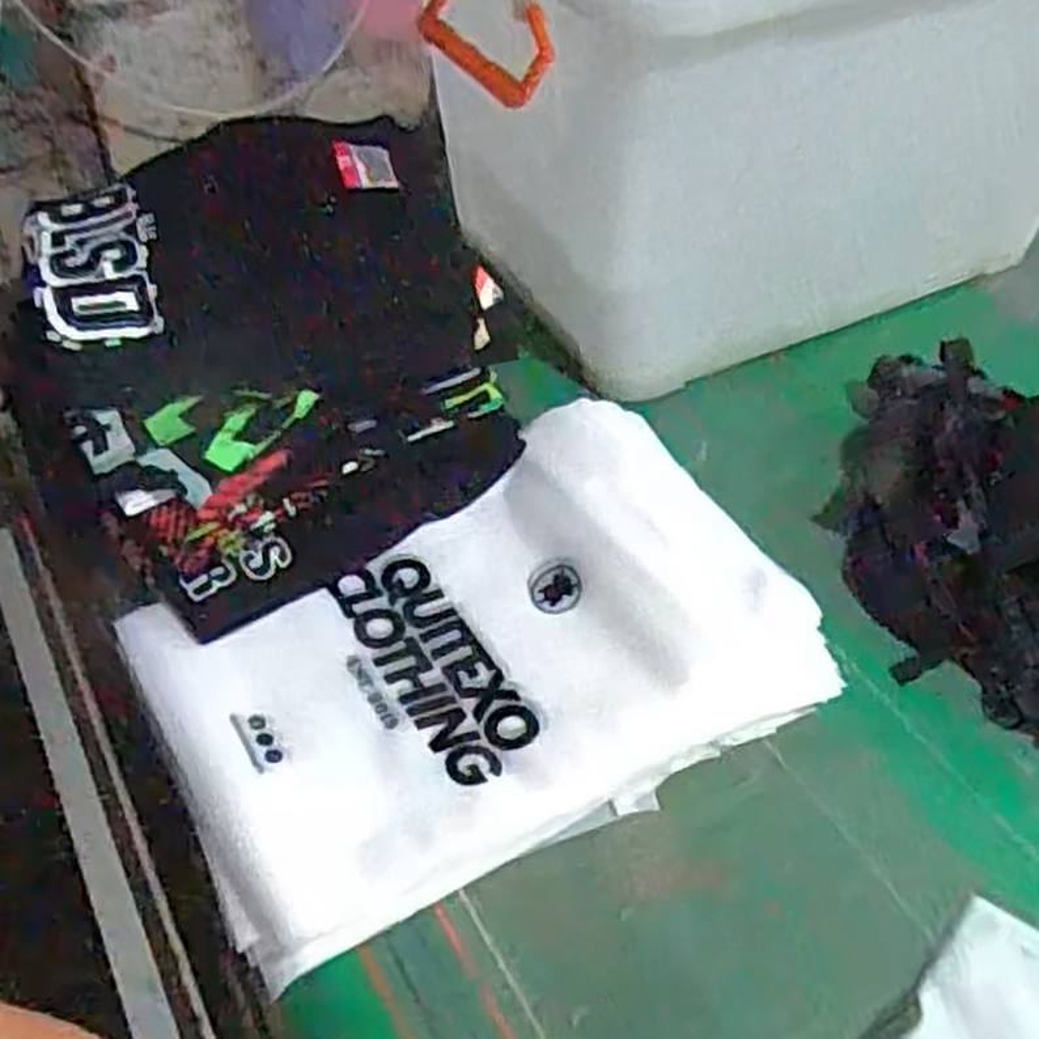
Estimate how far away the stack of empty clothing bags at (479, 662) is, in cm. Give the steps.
Endpoints: (216, 896), (815, 597)
Physical size ≈ 44.7 cm
Size in the image = √((815 − 216)² + (896 − 597)²) = 669 px
Focal length ≈ 1040 px
Depth = focal length × physical size ÷ size in the image = 1040 × 44.7 ÷ 669 = 69.5 cm
